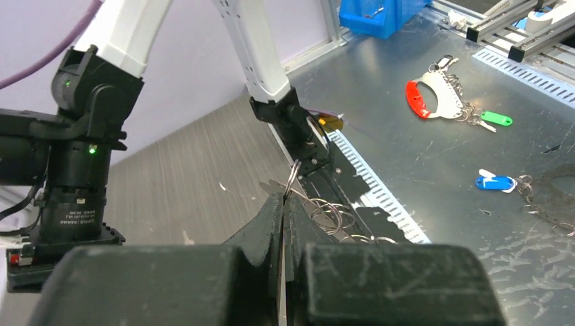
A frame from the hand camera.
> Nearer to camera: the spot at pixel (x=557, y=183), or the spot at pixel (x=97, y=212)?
Checking the spot at pixel (x=557, y=183) against the spot at pixel (x=97, y=212), the one with less depth is the spot at pixel (x=97, y=212).
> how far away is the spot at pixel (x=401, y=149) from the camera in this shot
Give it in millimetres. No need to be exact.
From the viewpoint of this photo, the spot at pixel (x=401, y=149) is 550 millimetres away.
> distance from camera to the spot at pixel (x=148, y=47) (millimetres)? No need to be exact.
From where the picture was taken, the spot at pixel (x=148, y=47) is about 319 millimetres away.
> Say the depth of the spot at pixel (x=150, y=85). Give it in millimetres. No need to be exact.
Relative to the camera, the spot at pixel (x=150, y=85) sits at a depth of 753 millimetres.
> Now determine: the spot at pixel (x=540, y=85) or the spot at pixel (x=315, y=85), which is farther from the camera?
Of the spot at pixel (x=540, y=85) and the spot at pixel (x=315, y=85), the one sitting further away is the spot at pixel (x=315, y=85).
